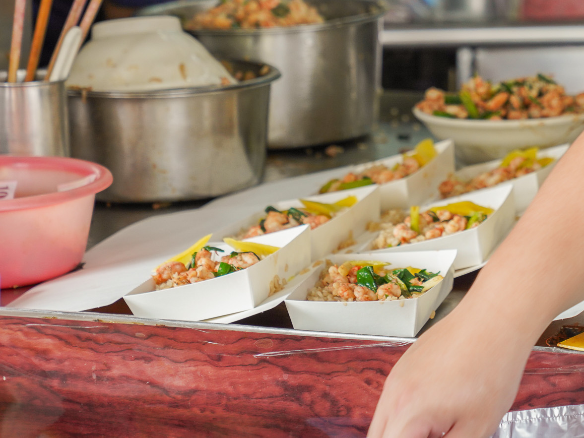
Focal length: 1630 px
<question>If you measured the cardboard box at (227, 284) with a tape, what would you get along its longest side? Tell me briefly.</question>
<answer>At full length, the cardboard box at (227, 284) measures close to 0.17m.</answer>
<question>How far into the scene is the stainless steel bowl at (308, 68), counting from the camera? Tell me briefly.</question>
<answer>The range from the camera to the stainless steel bowl at (308, 68) is 1.99m.</answer>
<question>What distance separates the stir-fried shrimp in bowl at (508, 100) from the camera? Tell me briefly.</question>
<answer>The range from the camera to the stir-fried shrimp in bowl at (508, 100) is 1.97m.</answer>
